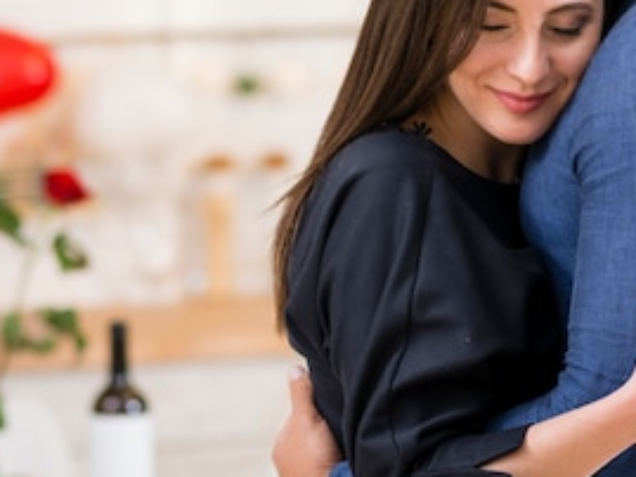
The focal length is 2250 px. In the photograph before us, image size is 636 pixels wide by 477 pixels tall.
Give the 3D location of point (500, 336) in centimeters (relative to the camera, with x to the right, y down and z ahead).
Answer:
(14, 7, 171)

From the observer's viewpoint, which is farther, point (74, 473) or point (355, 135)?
point (74, 473)

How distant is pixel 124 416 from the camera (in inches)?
118

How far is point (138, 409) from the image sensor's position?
3.00 m

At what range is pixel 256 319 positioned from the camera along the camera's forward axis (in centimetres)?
458

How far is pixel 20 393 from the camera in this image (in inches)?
172

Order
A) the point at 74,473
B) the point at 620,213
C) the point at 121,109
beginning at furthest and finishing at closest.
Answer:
the point at 121,109 → the point at 74,473 → the point at 620,213

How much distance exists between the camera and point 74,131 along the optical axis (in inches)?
190

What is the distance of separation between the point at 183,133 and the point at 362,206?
10.3ft

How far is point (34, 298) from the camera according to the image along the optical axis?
4.77 meters

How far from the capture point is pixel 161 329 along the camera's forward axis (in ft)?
14.9

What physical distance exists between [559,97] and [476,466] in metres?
0.30

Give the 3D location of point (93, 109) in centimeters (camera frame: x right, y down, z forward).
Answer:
(-48, -27, 478)

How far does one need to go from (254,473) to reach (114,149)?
788 millimetres

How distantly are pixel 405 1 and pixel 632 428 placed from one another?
0.39 m

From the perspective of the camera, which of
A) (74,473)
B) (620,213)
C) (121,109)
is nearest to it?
(620,213)

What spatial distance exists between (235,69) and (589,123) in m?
3.47

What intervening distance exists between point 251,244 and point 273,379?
0.64 m

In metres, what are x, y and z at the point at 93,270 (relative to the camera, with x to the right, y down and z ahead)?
(-0.49, 0.07, 4.94)

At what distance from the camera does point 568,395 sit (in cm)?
164

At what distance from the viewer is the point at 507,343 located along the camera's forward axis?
5.60ft

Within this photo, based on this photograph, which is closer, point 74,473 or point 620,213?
point 620,213

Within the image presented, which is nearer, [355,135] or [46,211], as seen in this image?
[355,135]
